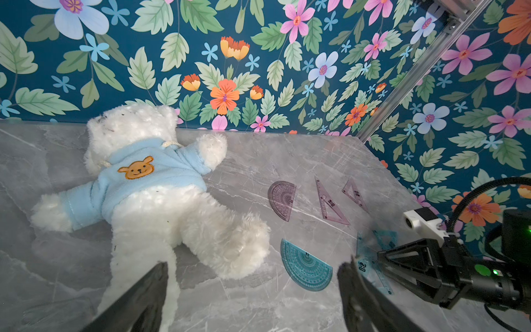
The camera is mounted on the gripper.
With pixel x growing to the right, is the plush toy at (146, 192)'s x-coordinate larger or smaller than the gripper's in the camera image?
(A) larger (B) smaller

(B)

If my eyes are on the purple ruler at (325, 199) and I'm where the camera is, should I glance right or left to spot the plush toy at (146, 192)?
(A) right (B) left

(B)

